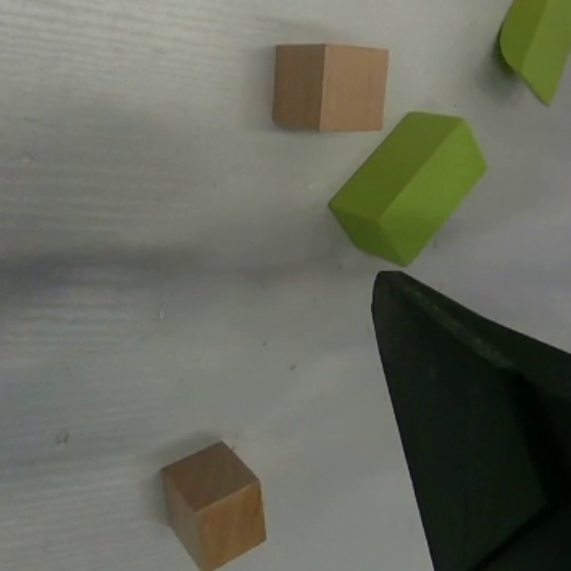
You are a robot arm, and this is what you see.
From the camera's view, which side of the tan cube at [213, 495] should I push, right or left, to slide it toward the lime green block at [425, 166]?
Left
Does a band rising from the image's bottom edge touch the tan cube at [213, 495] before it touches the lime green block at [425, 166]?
Yes
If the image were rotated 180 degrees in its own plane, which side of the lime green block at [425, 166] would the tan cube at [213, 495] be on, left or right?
Right
